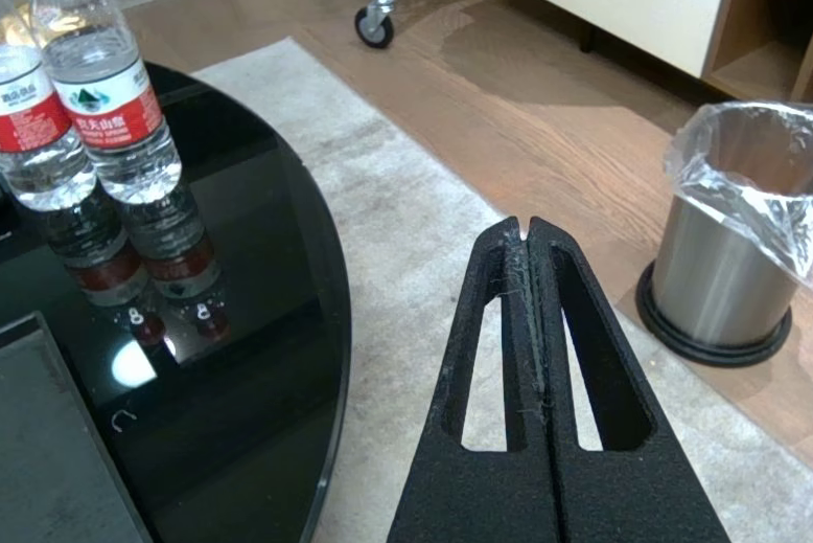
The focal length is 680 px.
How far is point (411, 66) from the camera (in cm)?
162.3
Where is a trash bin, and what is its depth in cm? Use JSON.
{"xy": [802, 208], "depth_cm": 77.4}
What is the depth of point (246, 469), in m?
0.374
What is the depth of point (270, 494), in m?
0.364
